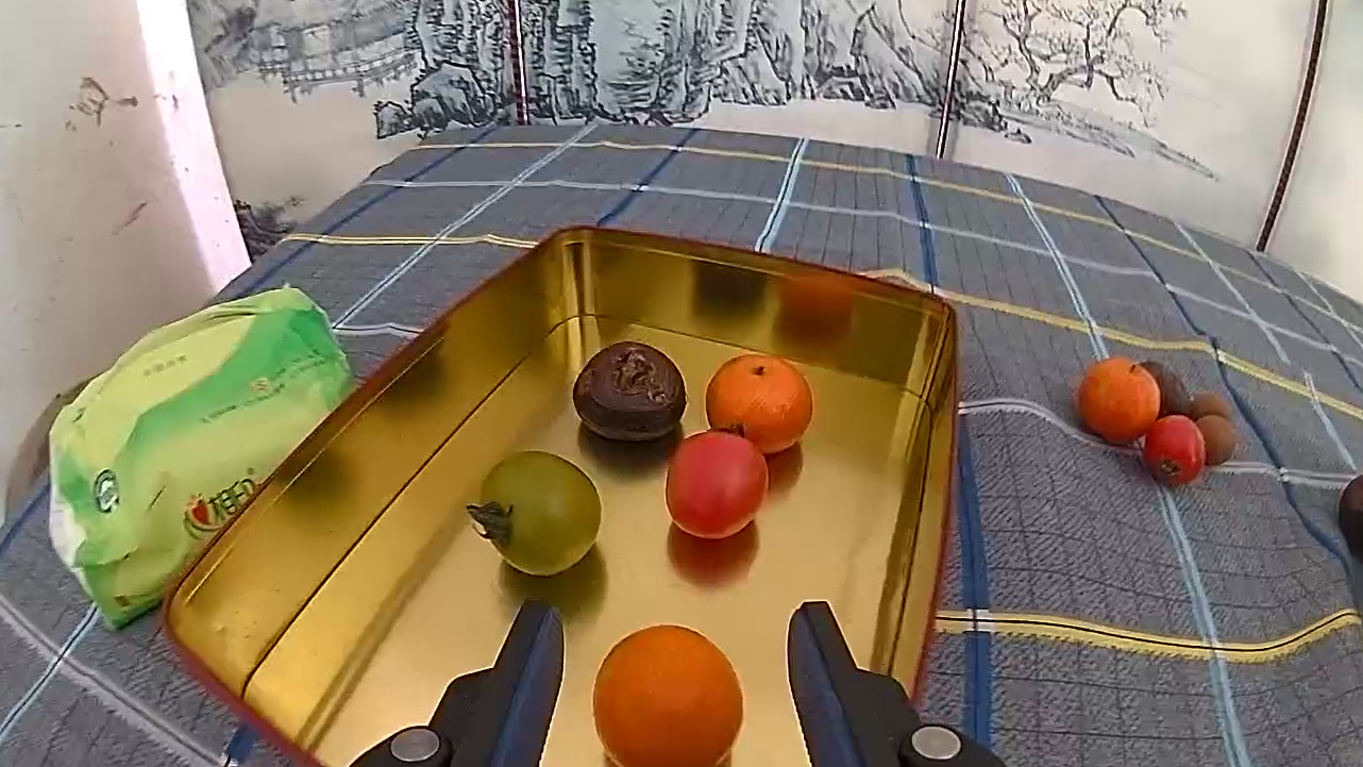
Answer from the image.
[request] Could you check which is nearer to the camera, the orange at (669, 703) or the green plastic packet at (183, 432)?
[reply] the orange
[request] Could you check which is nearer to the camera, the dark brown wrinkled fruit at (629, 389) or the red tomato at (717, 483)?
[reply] the red tomato
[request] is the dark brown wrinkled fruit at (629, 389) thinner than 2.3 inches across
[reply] yes
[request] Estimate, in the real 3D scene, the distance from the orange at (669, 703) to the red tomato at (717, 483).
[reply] around 3.0 inches
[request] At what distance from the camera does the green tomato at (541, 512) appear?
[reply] around 7.2 inches
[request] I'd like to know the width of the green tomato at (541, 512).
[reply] around 1.5 inches
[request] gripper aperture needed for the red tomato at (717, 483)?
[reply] around 1.2 inches
